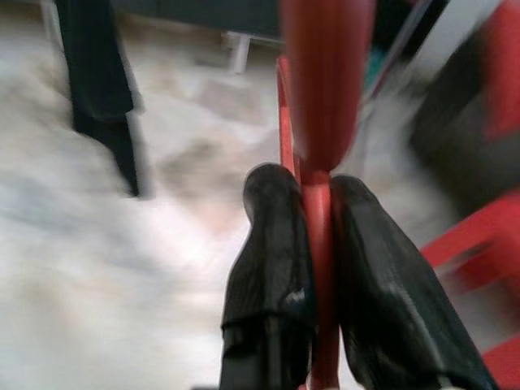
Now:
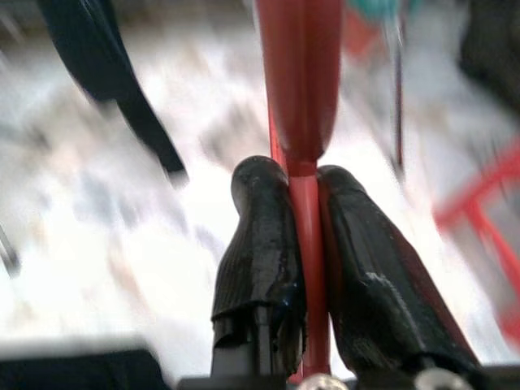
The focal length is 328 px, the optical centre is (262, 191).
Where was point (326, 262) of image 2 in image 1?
on the gripper
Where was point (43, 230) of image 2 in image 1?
out of view
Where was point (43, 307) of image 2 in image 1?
out of view
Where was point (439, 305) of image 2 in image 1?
on the gripper
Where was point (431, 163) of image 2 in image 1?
hidden
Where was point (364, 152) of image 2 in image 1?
hidden
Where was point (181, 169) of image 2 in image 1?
[136, 193]
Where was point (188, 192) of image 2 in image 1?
[136, 218]
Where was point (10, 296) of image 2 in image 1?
out of view
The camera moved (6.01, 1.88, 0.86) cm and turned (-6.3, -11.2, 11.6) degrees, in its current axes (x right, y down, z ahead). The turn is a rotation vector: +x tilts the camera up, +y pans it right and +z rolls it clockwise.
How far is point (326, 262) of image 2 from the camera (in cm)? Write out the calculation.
In image 1: it moves with the camera, so can't triangulate
Depth by eye ≈ 7.1 cm
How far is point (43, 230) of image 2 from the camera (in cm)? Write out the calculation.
In image 1: out of view, so can't triangulate
Depth by eye ≈ 91.1 cm
